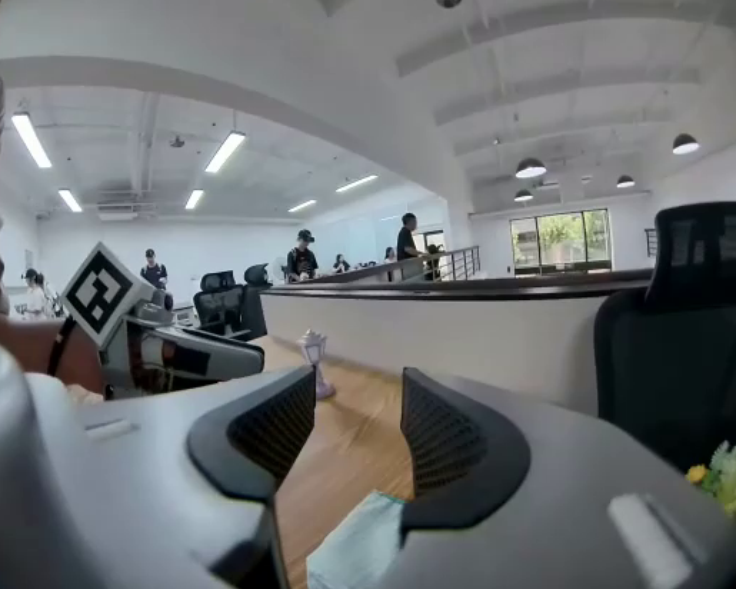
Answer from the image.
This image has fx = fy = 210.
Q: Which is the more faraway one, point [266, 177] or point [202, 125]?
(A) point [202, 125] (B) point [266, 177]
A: (B)
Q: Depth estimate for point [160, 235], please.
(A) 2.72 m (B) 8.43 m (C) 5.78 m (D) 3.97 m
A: (D)
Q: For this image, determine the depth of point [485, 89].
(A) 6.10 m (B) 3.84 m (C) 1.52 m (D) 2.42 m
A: (D)
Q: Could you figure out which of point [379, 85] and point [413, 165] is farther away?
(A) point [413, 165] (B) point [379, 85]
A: (A)
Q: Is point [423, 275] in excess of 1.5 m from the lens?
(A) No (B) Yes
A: (B)
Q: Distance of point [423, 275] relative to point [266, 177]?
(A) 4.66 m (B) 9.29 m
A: (A)
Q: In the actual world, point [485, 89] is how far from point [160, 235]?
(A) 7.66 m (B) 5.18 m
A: (A)
